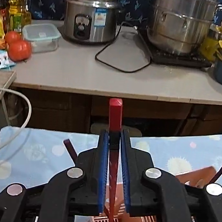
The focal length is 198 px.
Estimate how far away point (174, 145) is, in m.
0.464
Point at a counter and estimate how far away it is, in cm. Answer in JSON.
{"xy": [81, 74], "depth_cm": 63.6}
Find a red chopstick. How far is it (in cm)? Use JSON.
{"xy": [115, 119], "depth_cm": 11.3}
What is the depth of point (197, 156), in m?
0.438
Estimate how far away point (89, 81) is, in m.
0.611
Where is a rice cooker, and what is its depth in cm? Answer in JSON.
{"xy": [91, 16], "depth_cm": 74.7}
